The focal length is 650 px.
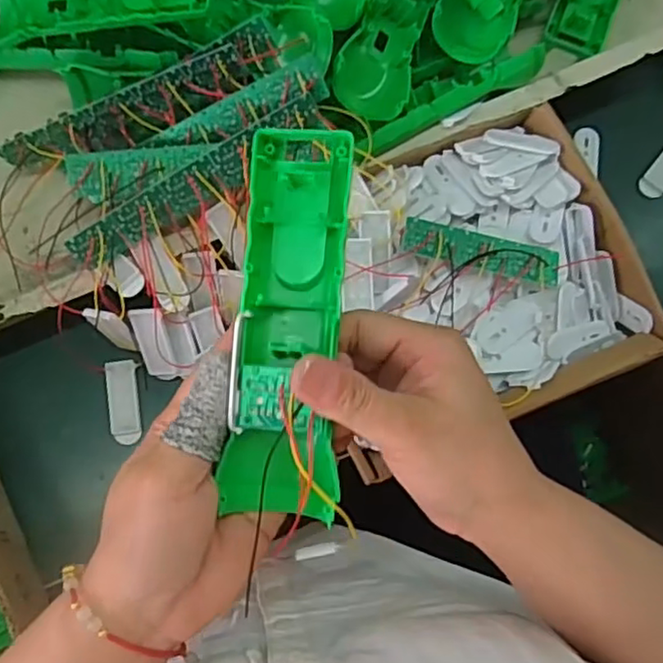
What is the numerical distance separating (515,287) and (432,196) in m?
0.08

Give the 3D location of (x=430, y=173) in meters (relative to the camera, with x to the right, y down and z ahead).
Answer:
(0.065, -0.102, 0.442)

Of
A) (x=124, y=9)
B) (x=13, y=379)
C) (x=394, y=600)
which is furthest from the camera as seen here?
(x=13, y=379)

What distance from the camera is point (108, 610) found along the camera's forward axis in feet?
0.80

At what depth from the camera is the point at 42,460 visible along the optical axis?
448mm

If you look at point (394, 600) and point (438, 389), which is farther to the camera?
point (394, 600)

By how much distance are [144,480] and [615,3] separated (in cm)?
42.8

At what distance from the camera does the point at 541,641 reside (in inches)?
10.88

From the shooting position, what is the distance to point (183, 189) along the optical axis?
402mm

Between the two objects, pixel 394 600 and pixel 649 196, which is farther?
pixel 649 196

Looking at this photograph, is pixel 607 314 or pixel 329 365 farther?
pixel 607 314

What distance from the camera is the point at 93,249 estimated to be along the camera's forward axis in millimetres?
406

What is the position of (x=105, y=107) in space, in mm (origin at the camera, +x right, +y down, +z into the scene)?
(-137, -134, 407)

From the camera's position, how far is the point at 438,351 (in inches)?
10.69

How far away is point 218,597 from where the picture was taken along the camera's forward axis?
270mm

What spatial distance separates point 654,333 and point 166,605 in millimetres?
334

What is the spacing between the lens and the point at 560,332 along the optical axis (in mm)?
429

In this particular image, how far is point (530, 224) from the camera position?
44.1 cm

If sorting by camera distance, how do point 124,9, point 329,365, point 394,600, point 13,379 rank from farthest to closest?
point 13,379, point 124,9, point 394,600, point 329,365

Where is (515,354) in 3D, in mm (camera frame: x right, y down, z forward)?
(117, 15, 419)

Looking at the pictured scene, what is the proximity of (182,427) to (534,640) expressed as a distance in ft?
0.58

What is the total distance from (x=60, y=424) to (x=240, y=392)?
0.791ft

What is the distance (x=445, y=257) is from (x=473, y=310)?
38 mm
